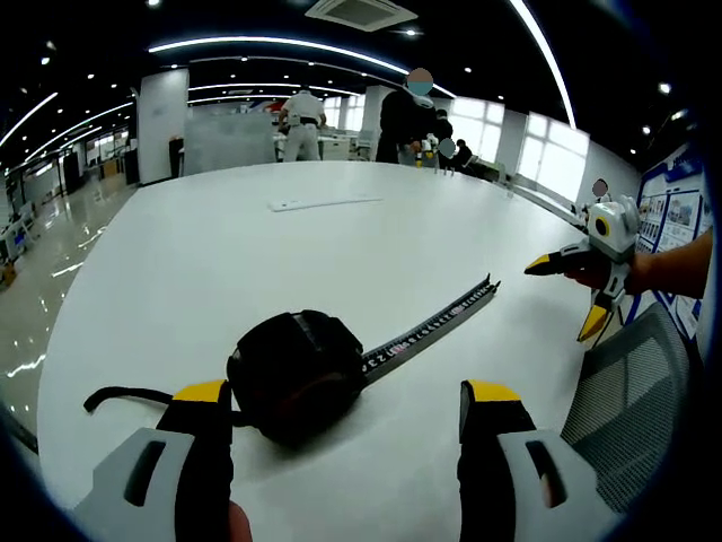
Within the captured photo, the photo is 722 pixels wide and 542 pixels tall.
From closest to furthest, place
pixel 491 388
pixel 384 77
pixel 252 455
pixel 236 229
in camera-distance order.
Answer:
pixel 491 388, pixel 252 455, pixel 236 229, pixel 384 77

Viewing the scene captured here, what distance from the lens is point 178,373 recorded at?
0.163m

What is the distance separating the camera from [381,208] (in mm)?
584

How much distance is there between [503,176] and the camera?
3659 mm

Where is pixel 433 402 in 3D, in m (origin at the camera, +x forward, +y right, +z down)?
(0.183, 0.069, 0.113)

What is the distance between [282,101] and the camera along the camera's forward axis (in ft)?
16.772

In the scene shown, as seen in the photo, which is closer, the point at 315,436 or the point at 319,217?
the point at 315,436

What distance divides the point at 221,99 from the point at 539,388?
7.374m

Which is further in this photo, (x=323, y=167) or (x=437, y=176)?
(x=437, y=176)

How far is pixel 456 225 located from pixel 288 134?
236.6cm

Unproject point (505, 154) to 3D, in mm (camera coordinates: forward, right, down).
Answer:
(4157, 3432, -2783)

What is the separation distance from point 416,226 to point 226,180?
670mm

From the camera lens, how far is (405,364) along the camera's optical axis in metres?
0.215

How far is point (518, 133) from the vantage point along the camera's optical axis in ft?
12.245

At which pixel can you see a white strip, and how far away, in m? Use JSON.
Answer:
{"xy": [324, 204], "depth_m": 0.554}

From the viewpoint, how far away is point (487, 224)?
2.095 ft

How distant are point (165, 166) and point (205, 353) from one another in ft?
16.910

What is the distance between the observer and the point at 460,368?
8.45 inches

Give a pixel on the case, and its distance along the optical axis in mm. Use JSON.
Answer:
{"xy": [296, 374], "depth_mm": 107}
